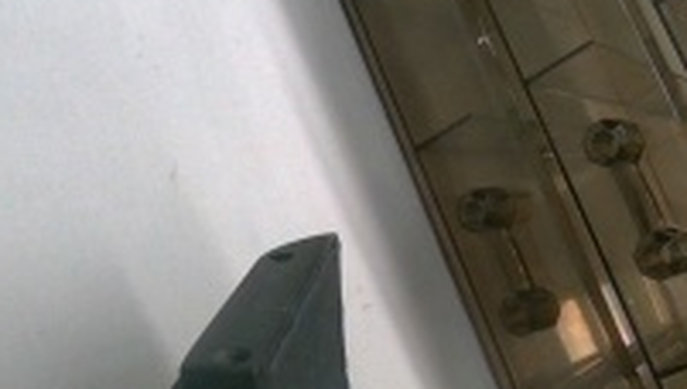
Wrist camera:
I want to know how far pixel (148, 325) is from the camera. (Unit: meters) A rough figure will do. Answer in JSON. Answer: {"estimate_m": 0.12}
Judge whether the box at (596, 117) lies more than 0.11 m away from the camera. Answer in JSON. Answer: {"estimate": true}
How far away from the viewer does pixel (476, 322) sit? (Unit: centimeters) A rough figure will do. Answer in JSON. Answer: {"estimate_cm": 17}
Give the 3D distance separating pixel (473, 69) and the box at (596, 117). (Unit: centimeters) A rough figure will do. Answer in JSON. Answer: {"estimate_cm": 3}
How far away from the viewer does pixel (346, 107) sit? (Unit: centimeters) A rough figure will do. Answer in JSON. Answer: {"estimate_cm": 18}
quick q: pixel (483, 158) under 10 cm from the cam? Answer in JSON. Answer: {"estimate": false}
